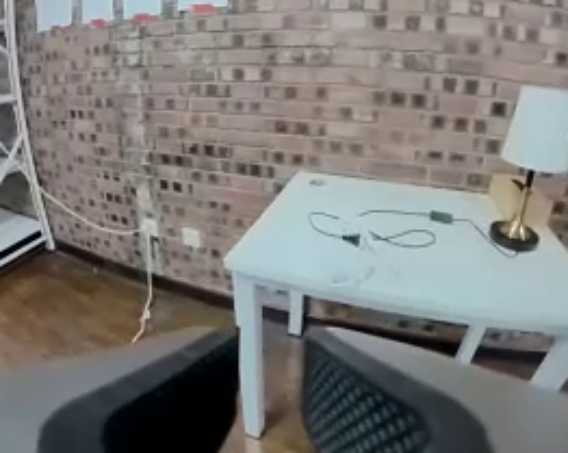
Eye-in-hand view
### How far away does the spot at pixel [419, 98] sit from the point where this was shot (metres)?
Roughly 0.946 metres from the viewpoint.

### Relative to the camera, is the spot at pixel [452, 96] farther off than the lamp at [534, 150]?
Yes.

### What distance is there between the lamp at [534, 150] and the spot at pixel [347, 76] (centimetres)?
About 60.7 centimetres.

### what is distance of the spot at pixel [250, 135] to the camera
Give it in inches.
Maybe 46.4 inches.

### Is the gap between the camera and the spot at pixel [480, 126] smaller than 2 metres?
Yes.

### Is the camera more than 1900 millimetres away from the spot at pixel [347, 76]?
No.

